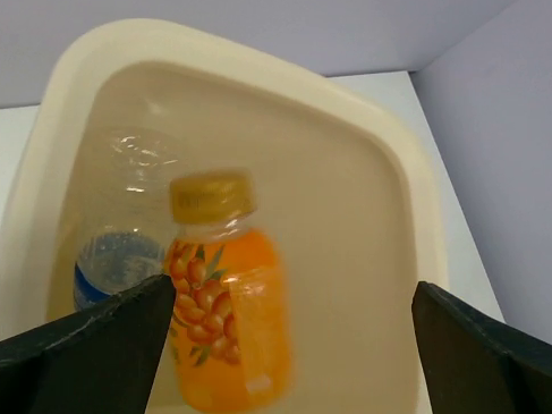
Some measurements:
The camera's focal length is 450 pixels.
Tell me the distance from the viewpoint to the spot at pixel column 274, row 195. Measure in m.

approx. 0.312m

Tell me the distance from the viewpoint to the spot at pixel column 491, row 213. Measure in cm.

approx. 67.4cm

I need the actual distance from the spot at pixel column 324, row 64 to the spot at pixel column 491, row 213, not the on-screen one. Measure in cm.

approx. 34.9cm

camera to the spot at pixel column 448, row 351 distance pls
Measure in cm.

approx. 10.7cm

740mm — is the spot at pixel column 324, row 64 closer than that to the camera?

yes

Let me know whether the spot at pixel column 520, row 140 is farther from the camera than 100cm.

no

